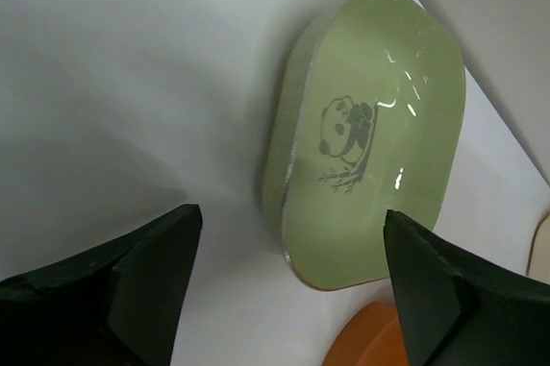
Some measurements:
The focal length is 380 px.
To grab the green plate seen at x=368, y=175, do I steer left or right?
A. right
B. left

A

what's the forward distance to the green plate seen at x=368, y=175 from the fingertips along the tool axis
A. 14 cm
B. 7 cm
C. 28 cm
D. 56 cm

B

